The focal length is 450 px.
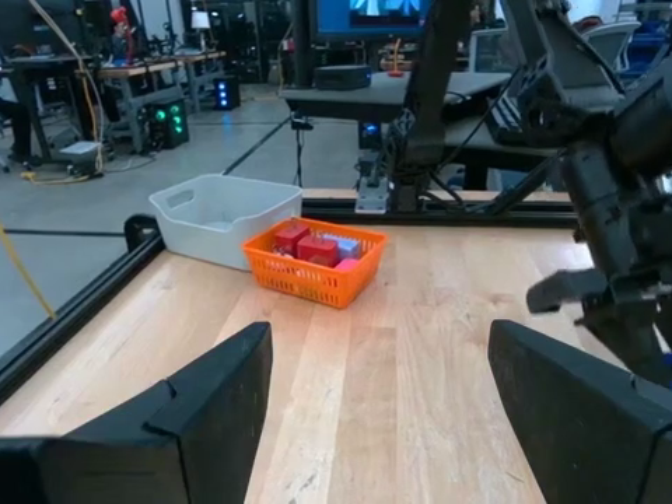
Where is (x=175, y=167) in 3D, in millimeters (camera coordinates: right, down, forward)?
(-1469, -775, 4162)

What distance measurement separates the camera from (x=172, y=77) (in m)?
5.035

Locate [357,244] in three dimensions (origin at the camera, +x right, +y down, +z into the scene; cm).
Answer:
(2.7, -0.9, 56.5)

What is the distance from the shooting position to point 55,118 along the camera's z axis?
14.687 feet

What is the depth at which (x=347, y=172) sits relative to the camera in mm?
3262

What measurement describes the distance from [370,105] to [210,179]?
1.624 ft

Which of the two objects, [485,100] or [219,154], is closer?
[485,100]

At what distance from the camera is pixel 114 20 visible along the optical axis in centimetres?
409.6

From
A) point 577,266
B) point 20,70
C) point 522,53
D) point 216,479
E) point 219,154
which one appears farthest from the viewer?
point 219,154

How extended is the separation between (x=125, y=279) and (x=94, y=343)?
13.1 centimetres

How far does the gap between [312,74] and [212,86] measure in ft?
15.878

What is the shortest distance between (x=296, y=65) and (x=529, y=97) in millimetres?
895

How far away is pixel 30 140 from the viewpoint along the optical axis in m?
3.873

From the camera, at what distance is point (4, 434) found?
36.8 centimetres

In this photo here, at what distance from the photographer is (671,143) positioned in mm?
311

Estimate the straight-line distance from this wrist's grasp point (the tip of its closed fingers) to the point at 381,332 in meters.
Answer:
0.377

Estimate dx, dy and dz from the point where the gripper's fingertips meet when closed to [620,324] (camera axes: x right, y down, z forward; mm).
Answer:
(204, 34, 228)

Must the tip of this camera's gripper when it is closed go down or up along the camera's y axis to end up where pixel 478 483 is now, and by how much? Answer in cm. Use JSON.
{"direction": "down", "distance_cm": 14.3}

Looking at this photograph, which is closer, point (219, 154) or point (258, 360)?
point (258, 360)

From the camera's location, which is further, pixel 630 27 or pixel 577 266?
pixel 630 27

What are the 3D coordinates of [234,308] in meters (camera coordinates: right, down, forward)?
(-0.119, 0.067, 0.531)

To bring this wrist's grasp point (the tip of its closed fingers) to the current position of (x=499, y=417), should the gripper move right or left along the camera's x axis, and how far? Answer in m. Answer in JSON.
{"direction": "right", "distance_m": 0.123}

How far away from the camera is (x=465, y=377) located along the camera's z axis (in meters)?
0.413

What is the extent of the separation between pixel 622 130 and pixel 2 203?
4.115 m

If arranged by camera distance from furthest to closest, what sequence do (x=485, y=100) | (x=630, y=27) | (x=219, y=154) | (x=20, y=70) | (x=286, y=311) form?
(x=219, y=154) > (x=20, y=70) > (x=630, y=27) > (x=485, y=100) > (x=286, y=311)

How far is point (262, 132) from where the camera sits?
16.243 feet

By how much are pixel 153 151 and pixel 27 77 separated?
4.112ft
